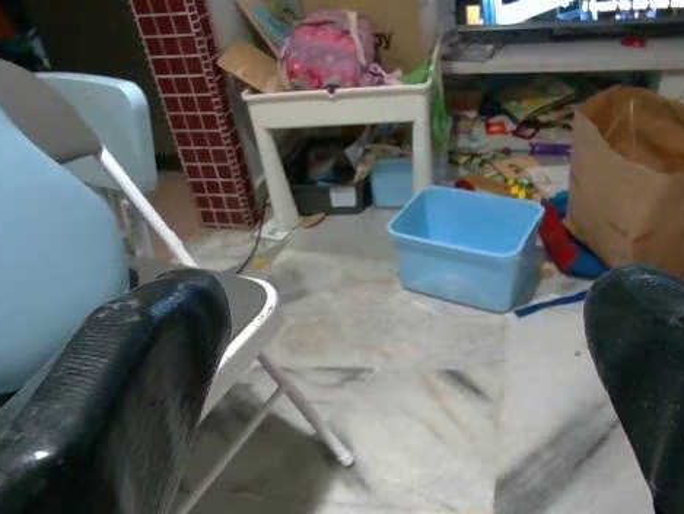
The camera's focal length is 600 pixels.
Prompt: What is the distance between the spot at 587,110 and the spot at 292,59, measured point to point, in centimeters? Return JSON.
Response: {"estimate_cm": 71.9}

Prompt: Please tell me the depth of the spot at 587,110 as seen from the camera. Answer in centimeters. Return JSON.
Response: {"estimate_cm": 122.0}

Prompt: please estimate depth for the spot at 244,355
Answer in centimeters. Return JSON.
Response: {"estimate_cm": 74.9}

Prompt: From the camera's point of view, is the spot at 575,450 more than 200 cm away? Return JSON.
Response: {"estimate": false}

